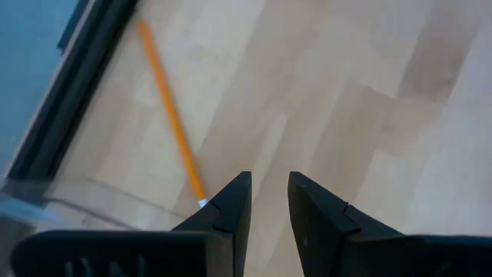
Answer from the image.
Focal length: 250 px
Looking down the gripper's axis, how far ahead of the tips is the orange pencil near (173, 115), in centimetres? 10.6cm
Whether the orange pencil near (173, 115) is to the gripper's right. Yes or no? no
